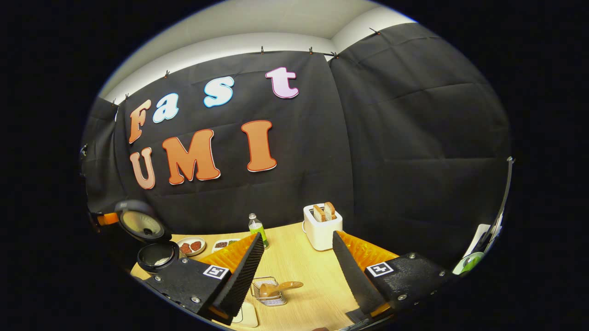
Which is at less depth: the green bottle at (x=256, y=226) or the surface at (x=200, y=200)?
the green bottle at (x=256, y=226)
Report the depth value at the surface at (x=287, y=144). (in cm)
79.2 cm
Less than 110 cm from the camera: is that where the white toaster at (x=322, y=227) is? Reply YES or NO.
YES
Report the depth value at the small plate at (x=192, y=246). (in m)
0.503 m
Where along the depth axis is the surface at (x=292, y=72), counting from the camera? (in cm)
74.7 cm
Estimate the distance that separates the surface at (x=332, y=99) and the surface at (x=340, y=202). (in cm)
74.9 cm
